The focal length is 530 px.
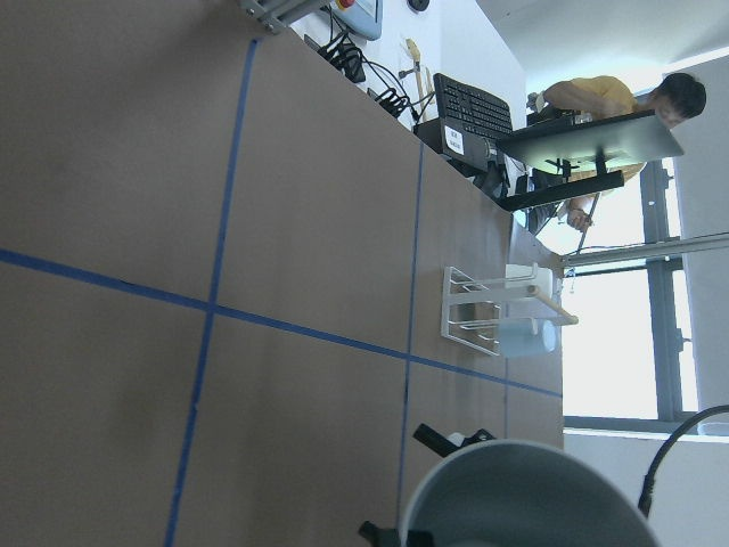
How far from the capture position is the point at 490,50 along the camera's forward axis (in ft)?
5.170

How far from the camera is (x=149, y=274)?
0.516 m

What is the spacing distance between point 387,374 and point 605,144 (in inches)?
29.89

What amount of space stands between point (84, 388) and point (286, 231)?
300mm

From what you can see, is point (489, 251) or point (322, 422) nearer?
point (322, 422)

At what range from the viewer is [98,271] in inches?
18.73

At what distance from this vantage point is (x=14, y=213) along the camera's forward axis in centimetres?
42.6

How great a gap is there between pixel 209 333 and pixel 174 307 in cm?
4.9

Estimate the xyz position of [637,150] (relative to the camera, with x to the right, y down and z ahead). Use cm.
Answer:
(63.9, -29.5, 124.2)

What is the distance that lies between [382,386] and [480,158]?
2.281 feet

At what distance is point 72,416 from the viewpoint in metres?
0.445

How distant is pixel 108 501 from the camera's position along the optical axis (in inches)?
18.18

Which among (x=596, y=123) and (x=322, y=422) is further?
(x=596, y=123)

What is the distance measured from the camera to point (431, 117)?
1217mm

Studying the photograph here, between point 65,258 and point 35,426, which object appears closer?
point 35,426

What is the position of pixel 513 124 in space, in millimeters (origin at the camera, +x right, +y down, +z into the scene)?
(464, -476, 1663)

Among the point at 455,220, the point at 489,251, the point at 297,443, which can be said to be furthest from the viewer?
the point at 489,251

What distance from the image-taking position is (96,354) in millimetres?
467

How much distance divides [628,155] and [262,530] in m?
1.173

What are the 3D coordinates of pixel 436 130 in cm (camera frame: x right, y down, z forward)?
(15.3, -31.2, 113.3)

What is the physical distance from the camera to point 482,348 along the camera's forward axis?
1.077 m

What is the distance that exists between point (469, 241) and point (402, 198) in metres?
0.255

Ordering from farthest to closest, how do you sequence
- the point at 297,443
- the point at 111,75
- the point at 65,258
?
the point at 297,443 > the point at 111,75 > the point at 65,258
